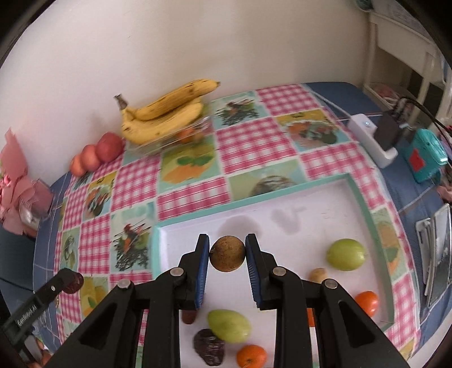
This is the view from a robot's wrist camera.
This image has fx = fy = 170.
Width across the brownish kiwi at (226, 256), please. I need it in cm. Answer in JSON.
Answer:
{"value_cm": 2.4}
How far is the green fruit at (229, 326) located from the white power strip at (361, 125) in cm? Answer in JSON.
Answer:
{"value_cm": 37.0}
